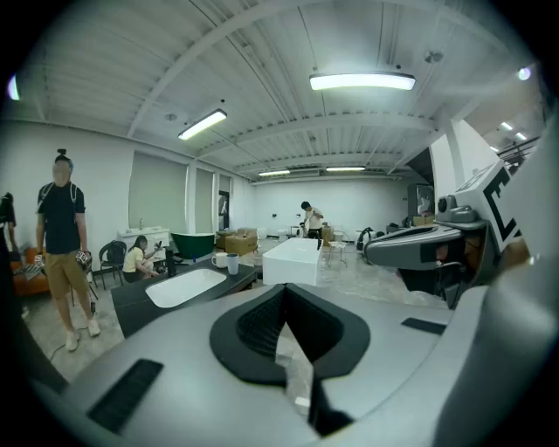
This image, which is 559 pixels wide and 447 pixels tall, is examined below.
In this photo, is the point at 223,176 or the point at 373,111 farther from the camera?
the point at 223,176

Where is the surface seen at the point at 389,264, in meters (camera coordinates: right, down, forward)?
(0.108, 0.044, 0.107)

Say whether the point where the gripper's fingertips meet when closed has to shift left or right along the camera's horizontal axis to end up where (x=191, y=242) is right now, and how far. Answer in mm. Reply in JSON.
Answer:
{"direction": "left", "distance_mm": 2122}

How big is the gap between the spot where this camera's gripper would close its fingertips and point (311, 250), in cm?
211.4

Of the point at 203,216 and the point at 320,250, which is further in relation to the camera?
the point at 203,216

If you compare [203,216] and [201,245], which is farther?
[203,216]

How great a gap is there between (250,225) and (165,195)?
12.812 feet

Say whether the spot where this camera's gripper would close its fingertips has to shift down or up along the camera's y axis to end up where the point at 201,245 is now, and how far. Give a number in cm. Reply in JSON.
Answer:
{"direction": "down", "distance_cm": 57.4}

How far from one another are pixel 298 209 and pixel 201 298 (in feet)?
17.471

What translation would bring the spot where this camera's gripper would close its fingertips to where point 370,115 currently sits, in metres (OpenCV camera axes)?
(1.524, -1.874, 1.532)

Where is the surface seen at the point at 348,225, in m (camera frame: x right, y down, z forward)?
(2.708, 0.175, 4.972)

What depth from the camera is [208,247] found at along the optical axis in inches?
131.33

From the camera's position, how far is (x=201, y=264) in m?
0.900

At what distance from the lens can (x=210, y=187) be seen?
4145 mm

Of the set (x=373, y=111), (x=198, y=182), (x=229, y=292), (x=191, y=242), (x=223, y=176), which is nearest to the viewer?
(x=229, y=292)

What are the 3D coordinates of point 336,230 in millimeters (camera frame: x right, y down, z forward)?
(2223, 387, 5084)

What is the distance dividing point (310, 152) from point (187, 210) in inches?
155.41

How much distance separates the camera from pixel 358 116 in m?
1.727

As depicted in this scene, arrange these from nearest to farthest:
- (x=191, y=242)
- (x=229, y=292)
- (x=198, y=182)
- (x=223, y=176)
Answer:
1. (x=229, y=292)
2. (x=191, y=242)
3. (x=198, y=182)
4. (x=223, y=176)

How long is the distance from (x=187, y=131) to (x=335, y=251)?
464.1 cm

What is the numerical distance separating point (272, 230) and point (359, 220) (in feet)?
12.468

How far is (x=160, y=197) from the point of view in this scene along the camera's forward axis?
259.1 cm

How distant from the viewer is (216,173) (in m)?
4.219

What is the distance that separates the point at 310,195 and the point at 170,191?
4908mm

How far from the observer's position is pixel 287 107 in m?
1.806

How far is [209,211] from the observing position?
4141 mm

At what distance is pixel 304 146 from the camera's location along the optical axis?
3.214 meters
